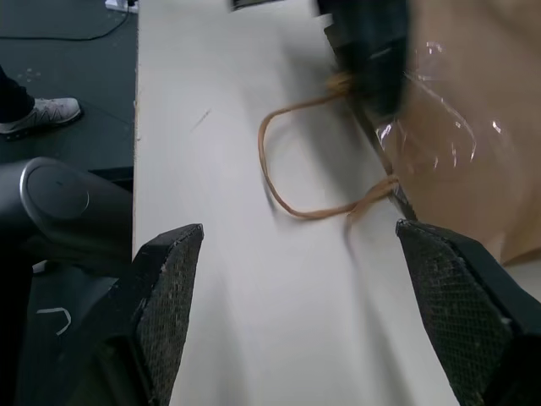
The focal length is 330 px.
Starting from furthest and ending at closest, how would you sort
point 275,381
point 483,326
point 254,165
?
point 254,165 > point 275,381 > point 483,326

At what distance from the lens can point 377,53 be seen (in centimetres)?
13.8

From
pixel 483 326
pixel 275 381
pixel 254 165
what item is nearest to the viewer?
pixel 483 326

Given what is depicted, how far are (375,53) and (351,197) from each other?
77 millimetres

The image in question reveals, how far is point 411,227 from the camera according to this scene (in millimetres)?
97

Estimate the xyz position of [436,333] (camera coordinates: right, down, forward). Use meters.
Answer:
(0.041, 0.031, 0.079)

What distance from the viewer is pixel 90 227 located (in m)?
0.328

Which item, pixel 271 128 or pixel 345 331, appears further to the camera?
pixel 271 128

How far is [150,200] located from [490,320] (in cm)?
15.9

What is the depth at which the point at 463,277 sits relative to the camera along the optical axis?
6.9 cm

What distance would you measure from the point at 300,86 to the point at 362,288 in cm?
14.0

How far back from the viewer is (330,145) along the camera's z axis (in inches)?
8.08

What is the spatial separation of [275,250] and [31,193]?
241mm

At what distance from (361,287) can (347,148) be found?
0.280ft

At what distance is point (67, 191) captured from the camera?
0.315 metres

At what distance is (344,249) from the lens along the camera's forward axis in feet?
0.569

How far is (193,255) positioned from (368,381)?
103 mm

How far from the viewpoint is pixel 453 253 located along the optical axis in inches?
2.89

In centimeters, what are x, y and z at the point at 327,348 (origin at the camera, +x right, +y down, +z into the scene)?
(2.8, 6.6, 15.1)

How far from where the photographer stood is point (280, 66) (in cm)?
23.6

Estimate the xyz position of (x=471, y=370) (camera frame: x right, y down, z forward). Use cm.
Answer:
(4.1, 3.4, 6.6)

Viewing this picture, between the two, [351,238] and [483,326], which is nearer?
[483,326]

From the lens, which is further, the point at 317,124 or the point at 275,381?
the point at 317,124
